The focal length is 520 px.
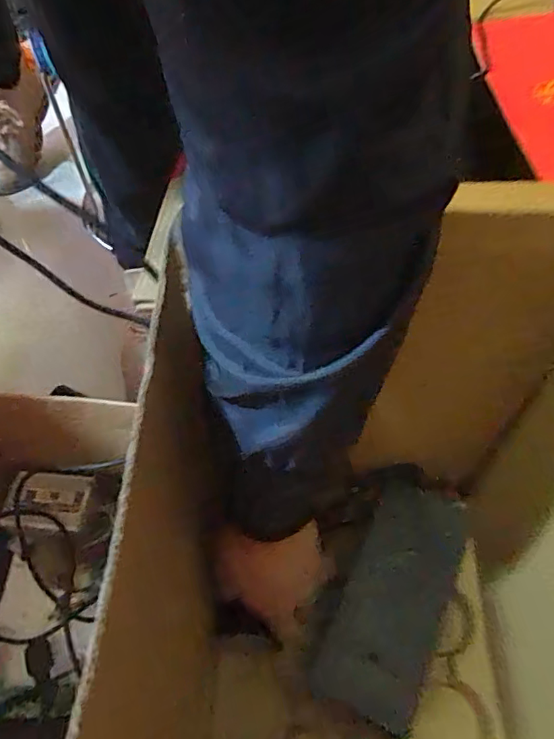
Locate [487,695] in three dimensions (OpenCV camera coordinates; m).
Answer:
(0.198, 0.307, 0.495)

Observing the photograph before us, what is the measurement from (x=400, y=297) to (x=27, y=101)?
0.97 meters

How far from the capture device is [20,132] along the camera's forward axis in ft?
3.00

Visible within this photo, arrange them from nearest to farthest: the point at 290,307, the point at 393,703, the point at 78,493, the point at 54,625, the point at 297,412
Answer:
the point at 290,307, the point at 297,412, the point at 393,703, the point at 54,625, the point at 78,493

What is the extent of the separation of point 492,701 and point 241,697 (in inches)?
9.33

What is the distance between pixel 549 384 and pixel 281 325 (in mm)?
291

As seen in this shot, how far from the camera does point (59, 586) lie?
1.674ft

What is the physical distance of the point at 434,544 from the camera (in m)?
0.52

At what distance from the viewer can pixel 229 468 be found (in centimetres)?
56.4

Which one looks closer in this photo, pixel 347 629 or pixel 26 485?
pixel 347 629

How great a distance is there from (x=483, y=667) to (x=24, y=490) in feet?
1.62

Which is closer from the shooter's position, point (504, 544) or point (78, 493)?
point (504, 544)

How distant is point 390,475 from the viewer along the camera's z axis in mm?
556

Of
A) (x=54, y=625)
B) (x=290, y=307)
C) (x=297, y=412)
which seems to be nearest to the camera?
(x=290, y=307)

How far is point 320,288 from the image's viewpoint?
20.8 cm

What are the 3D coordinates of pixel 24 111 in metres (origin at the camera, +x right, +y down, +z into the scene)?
(-0.454, -0.464, 0.913)

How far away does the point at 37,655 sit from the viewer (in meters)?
0.50

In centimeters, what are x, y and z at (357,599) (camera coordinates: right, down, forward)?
(7.9, 22.4, 50.7)

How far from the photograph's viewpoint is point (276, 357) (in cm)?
23.2

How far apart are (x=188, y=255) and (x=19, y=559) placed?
1.553ft

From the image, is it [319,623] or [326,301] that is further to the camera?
[319,623]

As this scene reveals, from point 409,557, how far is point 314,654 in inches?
5.10

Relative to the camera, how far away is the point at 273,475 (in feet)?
1.86
